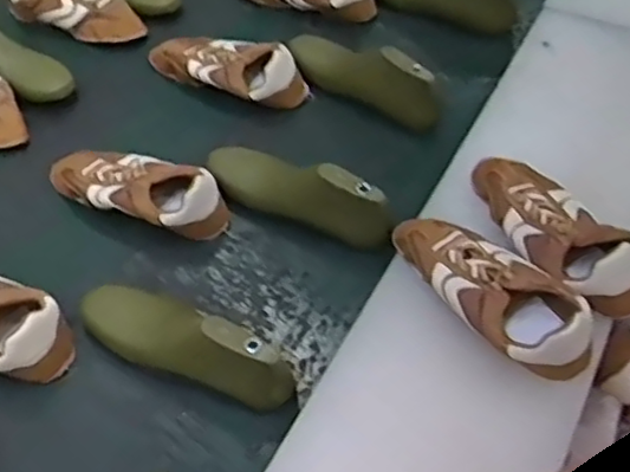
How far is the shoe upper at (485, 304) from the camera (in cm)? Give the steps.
Edge pixels: (393, 230), (591, 357)
True size ≈ 25.1 cm
Apparent size = sqrt((591 - 393)^2 + (357 - 230)^2) = 235 px
Focal length ≈ 730 px
Depth = focal length * true size / apparent size = 730 * 25.1 / 235 = 78.0 cm
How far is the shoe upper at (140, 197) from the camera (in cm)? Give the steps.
Edge pixels: (54, 163), (230, 220)
True size ≈ 23.9 cm
Apparent size = sqrt((230 - 54)^2 + (220 - 163)^2) = 185 px
Depth = focal length * true size / apparent size = 730 * 23.9 / 185 = 94.3 cm
